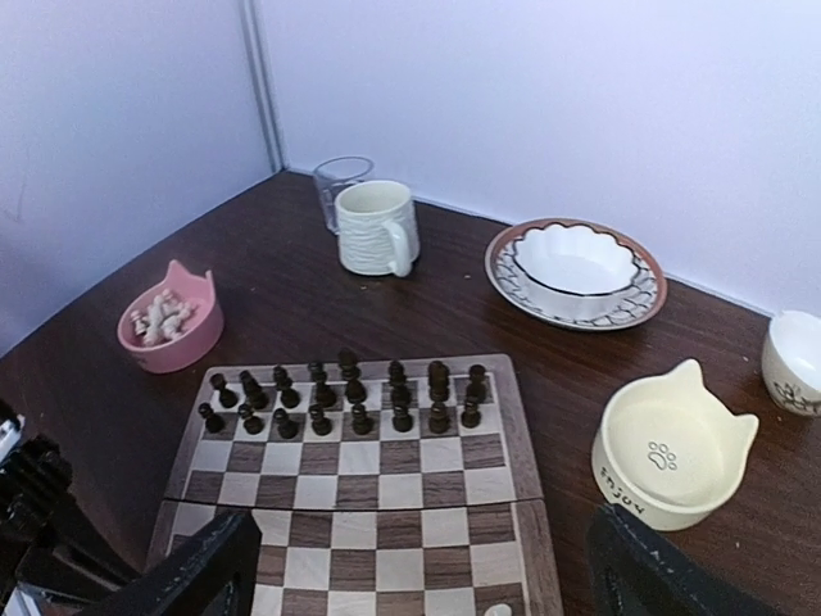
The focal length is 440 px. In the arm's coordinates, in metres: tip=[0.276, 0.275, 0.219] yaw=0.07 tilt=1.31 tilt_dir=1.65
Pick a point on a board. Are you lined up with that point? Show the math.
Board: pixel (386, 520)
Going straight down, the gripper lands: below the picture
Error right in the picture ≈ -0.037 m
Error up in the picture ≈ 0.083 m
Picture right, in the arm's axes = (cos(yaw), sin(yaw)) = (cos(0.07), sin(0.07)) = (0.998, 0.070)
Picture up, in the arm's axes = (-sin(yaw), cos(yaw)) = (-0.070, 0.998)
Move = error right · picture right + error up · picture up = -0.037 · (0.998, 0.070) + 0.083 · (-0.070, 0.998) = (-0.043, 0.080) m
Goal = tip + move = (0.276, 0.275) + (-0.043, 0.080) = (0.233, 0.355) m
Distance to move = √((-0.043)² + 0.080²) = 0.091 m
Lined up (within 0.02 m)? 0.091 ≥ 0.02, so no
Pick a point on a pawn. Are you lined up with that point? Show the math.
Pawn: pixel (214, 422)
Going straight down, the gripper lands: below the picture
Error right in the picture ≈ -0.185 m
Error up in the picture ≈ 0.159 m
Picture right, in the arm's axes = (cos(yaw), sin(yaw)) = (cos(0.07), sin(0.07)) = (0.998, 0.070)
Picture up, in the arm's axes = (-sin(yaw), cos(yaw)) = (-0.070, 0.998)
Move = error right · picture right + error up · picture up = -0.185 · (0.998, 0.070) + 0.159 · (-0.070, 0.998) = (-0.196, 0.146) m
Goal = tip + move = (0.276, 0.275) + (-0.196, 0.146) = (0.080, 0.421) m
Distance to move = √((-0.196)² + 0.146²) = 0.244 m
Lined up (within 0.02 m)? 0.244 ≥ 0.02, so no
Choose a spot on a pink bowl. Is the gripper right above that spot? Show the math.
Pink bowl: pixel (172, 356)
Going straight down, the gripper lands: below the picture
Error right in the picture ≈ -0.272 m
Error up in the picture ≈ 0.248 m
Picture right, in the arm's axes = (cos(yaw), sin(yaw)) = (cos(0.07), sin(0.07)) = (0.998, 0.070)
Picture up, in the arm's axes = (-sin(yaw), cos(yaw)) = (-0.070, 0.998)
Move = error right · picture right + error up · picture up = -0.272 · (0.998, 0.070) + 0.248 · (-0.070, 0.998) = (-0.289, 0.228) m
Goal = tip + move = (0.276, 0.275) + (-0.289, 0.228) = (-0.013, 0.503) m
Distance to move = √((-0.289)² + 0.228²) = 0.368 m
Lined up (within 0.02 m)? 0.368 ≥ 0.02, so no
